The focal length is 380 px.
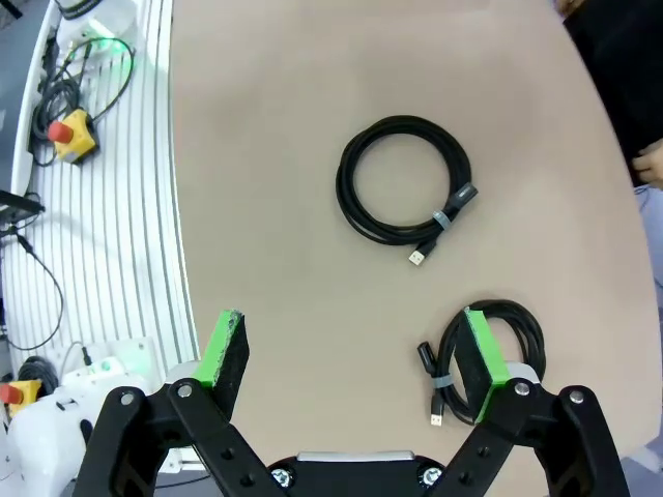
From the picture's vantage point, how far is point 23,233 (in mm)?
608

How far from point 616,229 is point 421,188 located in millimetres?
275

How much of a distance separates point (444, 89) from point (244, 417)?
0.47 m

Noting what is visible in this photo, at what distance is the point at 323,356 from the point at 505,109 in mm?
376

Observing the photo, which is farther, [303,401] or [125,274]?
[125,274]

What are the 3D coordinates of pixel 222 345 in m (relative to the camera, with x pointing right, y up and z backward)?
(-0.037, -0.029, -0.117)

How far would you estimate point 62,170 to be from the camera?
615mm

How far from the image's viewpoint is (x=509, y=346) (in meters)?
0.39

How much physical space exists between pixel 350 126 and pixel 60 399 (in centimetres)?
51.7

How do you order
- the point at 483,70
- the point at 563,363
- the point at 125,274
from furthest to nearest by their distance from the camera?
1. the point at 125,274
2. the point at 483,70
3. the point at 563,363

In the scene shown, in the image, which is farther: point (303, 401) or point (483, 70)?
point (483, 70)

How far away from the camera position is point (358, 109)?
0.43 m

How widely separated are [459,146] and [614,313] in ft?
0.96

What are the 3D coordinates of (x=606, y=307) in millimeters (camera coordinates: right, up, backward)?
(344, -63, -381)

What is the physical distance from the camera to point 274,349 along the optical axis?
404 millimetres

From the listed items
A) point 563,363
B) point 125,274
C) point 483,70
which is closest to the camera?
point 563,363

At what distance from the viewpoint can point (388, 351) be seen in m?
0.40

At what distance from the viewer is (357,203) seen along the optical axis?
0.40 m

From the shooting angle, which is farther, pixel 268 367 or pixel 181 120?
pixel 181 120

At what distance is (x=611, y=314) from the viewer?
0.38 m

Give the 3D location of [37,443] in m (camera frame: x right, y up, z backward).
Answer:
(-0.353, -0.222, -0.303)

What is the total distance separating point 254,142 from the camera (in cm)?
43.2

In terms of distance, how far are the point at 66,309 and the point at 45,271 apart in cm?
10.1
